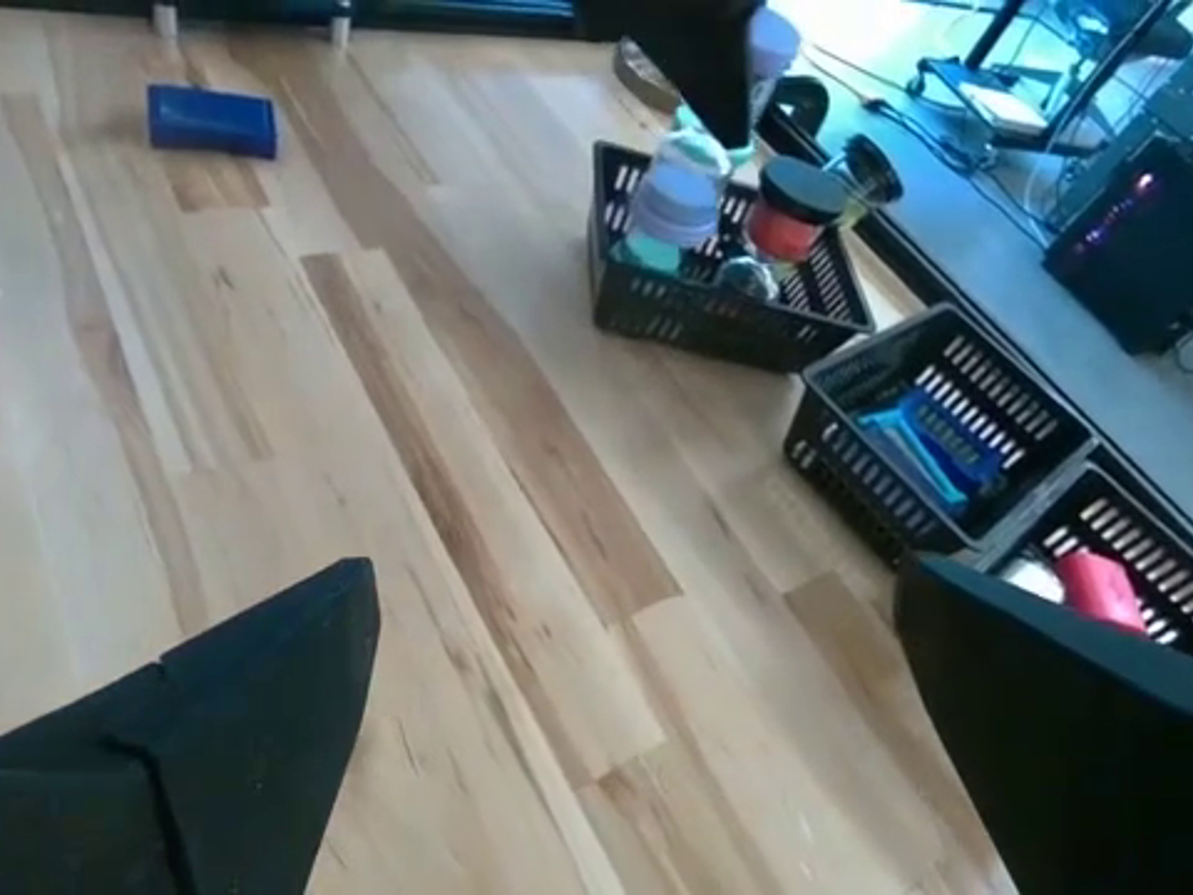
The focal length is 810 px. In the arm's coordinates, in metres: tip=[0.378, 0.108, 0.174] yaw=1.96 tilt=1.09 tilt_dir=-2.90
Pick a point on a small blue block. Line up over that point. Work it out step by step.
Small blue block: pixel (200, 120)
Going straight down, the gripper lands at: (451, 889)
Gap right in the picture ≈ -0.171 m
Gap up in the picture ≈ 0.339 m
Picture right, in the arm's axes = (cos(yaw), sin(yaw)) = (cos(1.96), sin(1.96)) = (-0.379, 0.925)
Picture up, in the arm's axes = (-sin(yaw), cos(yaw)) = (-0.925, -0.379)
Move = gap right × picture right + gap up × picture up = -0.171 × (-0.379, 0.925) + 0.339 × (-0.925, -0.379) = (-0.249, -0.287) m
Goal = tip + move = (0.378, 0.108) + (-0.249, -0.287) = (0.129, -0.179) m
Distance to move = √((-0.249)² + (-0.287)²) = 0.380 m
Lined up before the move (within 0.02 m)? 0.380 ≥ 0.02, so no
